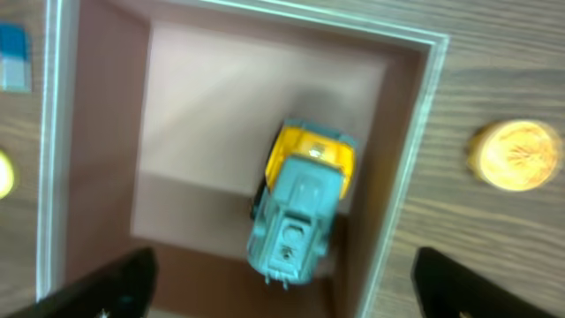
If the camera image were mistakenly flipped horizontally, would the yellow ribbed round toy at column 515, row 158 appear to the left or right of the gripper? left
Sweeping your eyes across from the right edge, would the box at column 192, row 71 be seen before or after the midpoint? after
